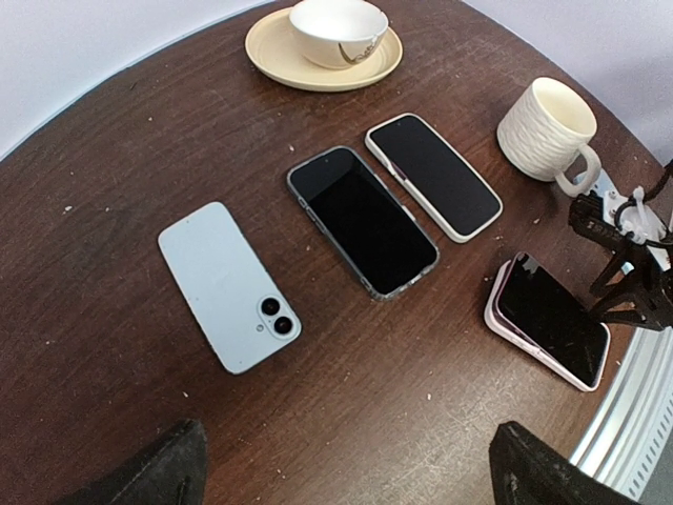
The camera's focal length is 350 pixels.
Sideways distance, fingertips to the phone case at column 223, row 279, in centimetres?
Seen from the wrist camera, the phone case at column 223, row 279 is offset from the fingertips by 10.4 cm to the left.
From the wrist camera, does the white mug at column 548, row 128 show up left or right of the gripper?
From the hand's current position, the white mug at column 548, row 128 is to the right.
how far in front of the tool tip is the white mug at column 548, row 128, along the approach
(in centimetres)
The approach-axis offset between the TCP and the white mug at column 548, row 128 is 27.7 cm.
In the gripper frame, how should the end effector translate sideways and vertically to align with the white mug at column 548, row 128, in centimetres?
The sideways and vertical offset from the gripper's axis to the white mug at column 548, row 128 is 20.5 cm to the right and 8.7 cm up.
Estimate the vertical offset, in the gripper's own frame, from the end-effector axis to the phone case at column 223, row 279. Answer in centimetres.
The TCP, moving up or down in the gripper's frame to center on the phone case at column 223, row 279, needs to go 4.0 cm down.
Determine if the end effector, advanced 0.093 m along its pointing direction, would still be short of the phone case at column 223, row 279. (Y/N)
Y
